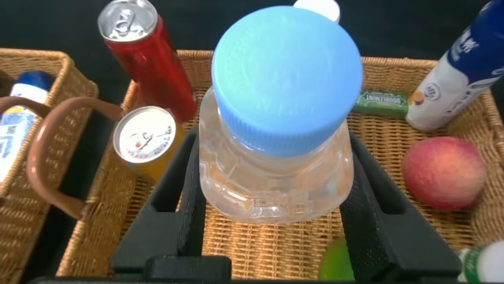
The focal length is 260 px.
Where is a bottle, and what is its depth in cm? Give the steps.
Position in the image: (468, 69)
Edges: (446, 53), (487, 87)
Span in pixels = sqrt((487 - 446)^2 + (87 - 53)^2) = 53 px
Real span: about 4.8 cm
Depth = focal length * real span / span in pixels = 260 * 4.8 / 53 = 23.5 cm
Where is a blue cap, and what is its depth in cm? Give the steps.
Position in the image: (287, 63)
Edges: (220, 40), (345, 118)
Span in pixels = sqrt((345 - 220)^2 + (118 - 40)^2) = 147 px
Real span: about 4.2 cm
Depth = focal length * real span / span in pixels = 260 * 4.2 / 147 = 7.4 cm
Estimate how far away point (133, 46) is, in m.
0.227
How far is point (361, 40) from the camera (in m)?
0.391
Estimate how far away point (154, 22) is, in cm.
22.8
